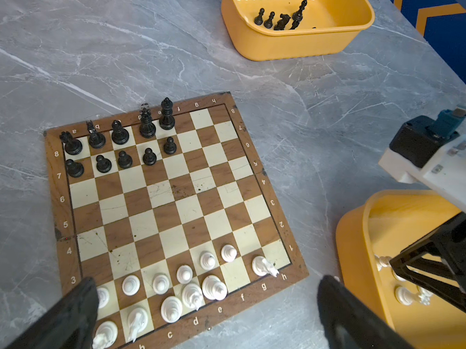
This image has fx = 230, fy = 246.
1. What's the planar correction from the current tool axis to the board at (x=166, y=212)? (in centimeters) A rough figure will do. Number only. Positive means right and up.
(-5, -8)
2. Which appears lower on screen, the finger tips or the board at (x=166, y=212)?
the finger tips
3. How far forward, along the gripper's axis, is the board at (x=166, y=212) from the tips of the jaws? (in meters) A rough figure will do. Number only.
0.14
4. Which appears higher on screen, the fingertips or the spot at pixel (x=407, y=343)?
the fingertips
